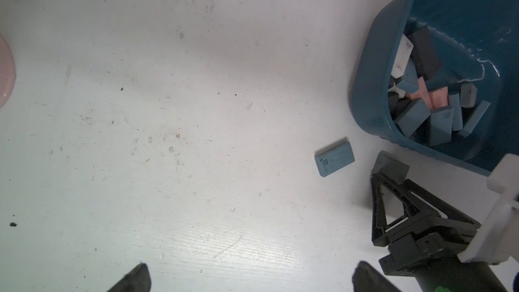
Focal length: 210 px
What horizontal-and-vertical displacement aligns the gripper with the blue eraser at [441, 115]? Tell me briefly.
Just 22.9 centimetres right and 1.7 centimetres up.
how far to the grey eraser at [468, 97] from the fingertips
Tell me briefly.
It measures 32.7 centimetres.
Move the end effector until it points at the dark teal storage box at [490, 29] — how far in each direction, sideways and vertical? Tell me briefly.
You'd go 27.2 centimetres right and 10.3 centimetres up.
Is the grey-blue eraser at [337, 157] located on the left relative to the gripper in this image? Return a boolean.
false
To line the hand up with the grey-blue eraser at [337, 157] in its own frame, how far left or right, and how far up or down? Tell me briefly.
You'd move 10.0 centimetres right and 2.3 centimetres down.
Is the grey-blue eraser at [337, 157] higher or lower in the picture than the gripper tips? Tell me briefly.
The grey-blue eraser at [337, 157] is higher in the picture.
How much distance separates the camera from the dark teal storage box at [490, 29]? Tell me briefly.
Its depth is about 23.6 centimetres.
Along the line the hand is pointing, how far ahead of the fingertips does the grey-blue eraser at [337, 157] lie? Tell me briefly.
Something like 15.7 centimetres.
